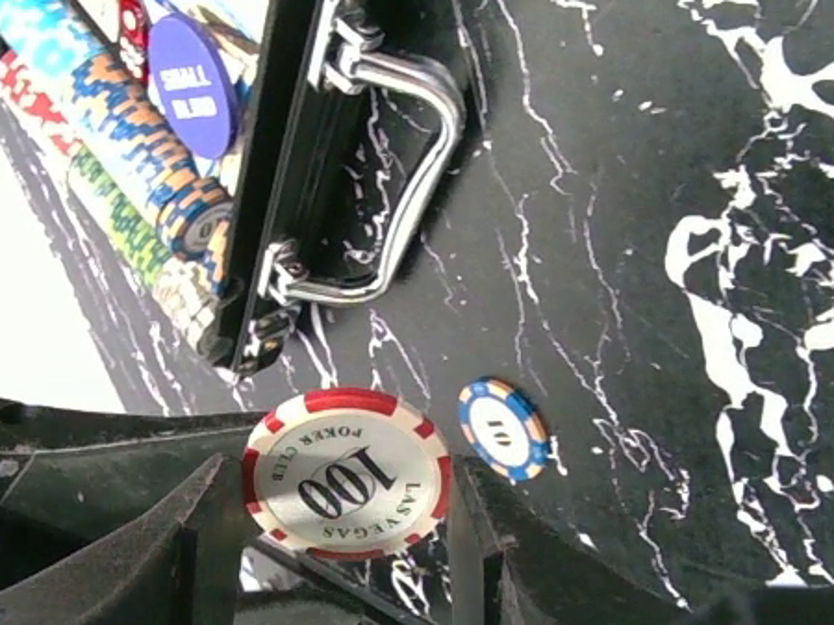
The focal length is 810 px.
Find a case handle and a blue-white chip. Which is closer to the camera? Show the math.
Case handle: at (351, 67), depth ≈ 21.3 cm
Blue-white chip: at (505, 433), depth ≈ 28.6 cm
Depths: 21.3 < 28.6
Answer: case handle
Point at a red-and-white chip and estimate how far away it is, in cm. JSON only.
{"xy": [345, 466], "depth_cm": 14.4}
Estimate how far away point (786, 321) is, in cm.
18.6
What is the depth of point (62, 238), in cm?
59.9
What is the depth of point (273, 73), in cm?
22.4
